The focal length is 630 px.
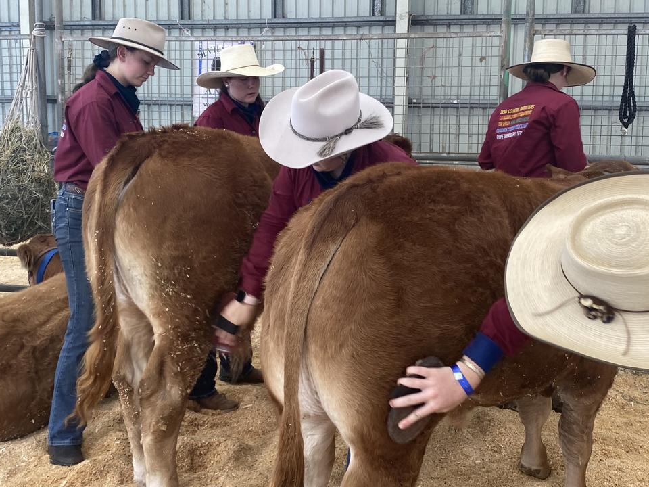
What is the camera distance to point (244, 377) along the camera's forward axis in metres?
4.90

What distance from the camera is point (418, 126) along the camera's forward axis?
869 centimetres

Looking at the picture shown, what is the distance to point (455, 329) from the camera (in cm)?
199

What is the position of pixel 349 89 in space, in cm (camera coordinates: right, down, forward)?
(10, -59, 243)

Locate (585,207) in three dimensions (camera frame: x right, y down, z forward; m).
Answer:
(0.63, -0.09, 1.48)

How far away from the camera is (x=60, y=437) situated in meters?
3.61

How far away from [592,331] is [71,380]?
2.99 m

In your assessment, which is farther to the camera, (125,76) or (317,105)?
(125,76)

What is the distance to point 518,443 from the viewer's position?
3.82 metres

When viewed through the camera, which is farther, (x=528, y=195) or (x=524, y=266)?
(x=528, y=195)

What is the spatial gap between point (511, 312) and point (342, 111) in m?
1.11

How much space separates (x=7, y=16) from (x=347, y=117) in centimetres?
1455

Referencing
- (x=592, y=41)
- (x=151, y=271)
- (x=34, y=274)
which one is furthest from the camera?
(x=592, y=41)

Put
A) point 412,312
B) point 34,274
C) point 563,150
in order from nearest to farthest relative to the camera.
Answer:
1. point 412,312
2. point 563,150
3. point 34,274

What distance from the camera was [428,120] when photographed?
9137mm

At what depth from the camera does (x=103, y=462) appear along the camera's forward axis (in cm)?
358

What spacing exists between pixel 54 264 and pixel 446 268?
168 inches

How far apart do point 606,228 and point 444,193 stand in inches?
31.0

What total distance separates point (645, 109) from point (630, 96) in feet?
18.7

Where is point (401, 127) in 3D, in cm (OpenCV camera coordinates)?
(88, -132, 716)

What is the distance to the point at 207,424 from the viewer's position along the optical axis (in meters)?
4.11

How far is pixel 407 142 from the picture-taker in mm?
4123

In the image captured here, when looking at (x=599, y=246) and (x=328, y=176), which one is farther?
(x=328, y=176)
